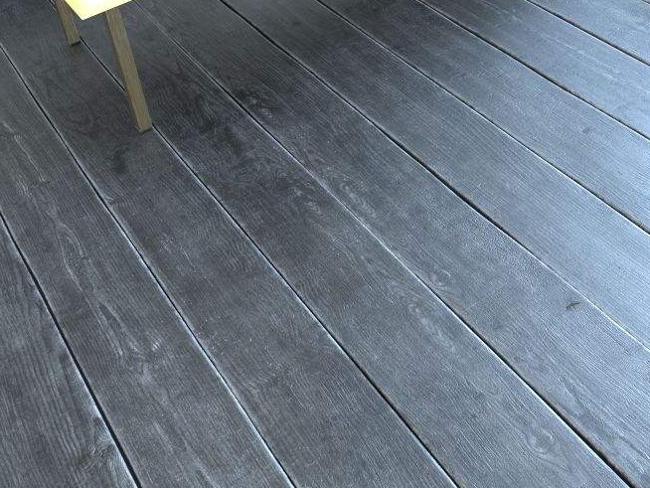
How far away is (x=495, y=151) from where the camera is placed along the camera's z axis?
1614 millimetres

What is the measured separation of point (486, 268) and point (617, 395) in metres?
0.27

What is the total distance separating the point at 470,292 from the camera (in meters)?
1.40

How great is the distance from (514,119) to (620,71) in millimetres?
258

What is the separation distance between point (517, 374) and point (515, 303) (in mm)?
120

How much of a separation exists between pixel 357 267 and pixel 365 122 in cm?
37

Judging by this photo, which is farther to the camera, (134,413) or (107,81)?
(107,81)

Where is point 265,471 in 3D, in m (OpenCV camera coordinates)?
(-0.08, 0.30, 1.23)

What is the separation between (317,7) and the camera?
2.01m

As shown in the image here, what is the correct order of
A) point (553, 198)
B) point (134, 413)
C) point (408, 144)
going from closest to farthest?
1. point (134, 413)
2. point (553, 198)
3. point (408, 144)

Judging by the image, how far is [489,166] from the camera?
1589 mm

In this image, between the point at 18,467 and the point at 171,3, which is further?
the point at 171,3

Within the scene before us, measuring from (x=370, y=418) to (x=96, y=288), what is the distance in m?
0.51

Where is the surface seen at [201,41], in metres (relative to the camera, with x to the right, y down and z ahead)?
(-0.28, -0.46, 1.97)

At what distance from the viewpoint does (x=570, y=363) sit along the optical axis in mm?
1298

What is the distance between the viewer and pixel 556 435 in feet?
4.02

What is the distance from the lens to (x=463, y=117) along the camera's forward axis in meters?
1.69

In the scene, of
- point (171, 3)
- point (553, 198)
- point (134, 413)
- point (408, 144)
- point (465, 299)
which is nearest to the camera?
point (134, 413)

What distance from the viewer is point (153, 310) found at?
4.69 ft

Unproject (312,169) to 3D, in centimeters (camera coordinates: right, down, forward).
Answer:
(-2, -14, 163)

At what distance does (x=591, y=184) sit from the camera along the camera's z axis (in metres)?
1.54

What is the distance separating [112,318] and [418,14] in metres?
1.00

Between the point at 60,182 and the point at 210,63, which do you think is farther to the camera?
the point at 210,63
